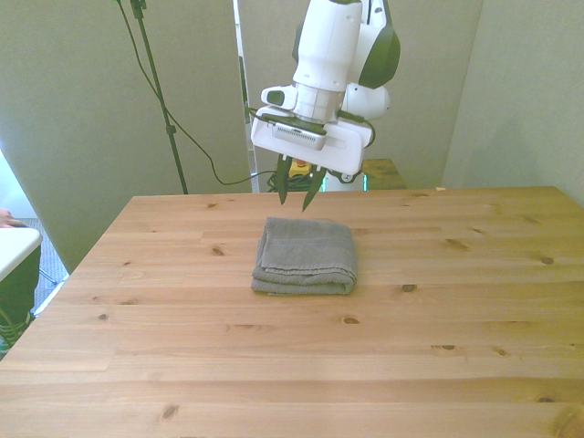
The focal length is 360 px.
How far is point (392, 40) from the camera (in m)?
0.59
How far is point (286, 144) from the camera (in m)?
0.62
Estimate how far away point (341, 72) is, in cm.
54.0
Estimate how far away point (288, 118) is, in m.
0.60
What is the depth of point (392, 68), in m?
0.60
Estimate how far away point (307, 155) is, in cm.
61.2
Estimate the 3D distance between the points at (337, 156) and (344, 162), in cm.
1.6
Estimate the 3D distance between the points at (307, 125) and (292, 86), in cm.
6.5
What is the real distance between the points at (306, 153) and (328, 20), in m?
0.20
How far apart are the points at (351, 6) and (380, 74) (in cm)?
13.3
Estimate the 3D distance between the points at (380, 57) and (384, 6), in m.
0.15
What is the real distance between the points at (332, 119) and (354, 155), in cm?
6.9
